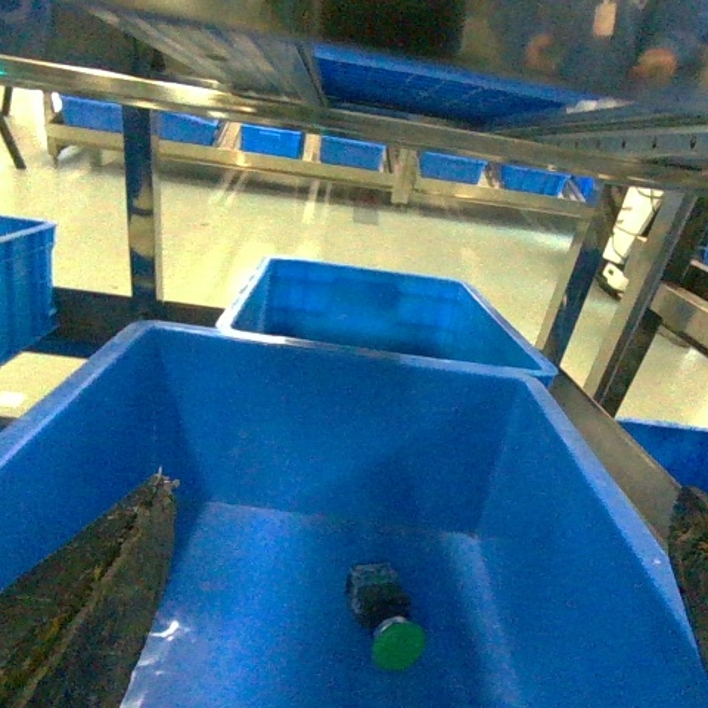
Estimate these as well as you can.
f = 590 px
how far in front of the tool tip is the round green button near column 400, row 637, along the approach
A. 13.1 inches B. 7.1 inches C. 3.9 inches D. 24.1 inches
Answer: B. 7.1 inches
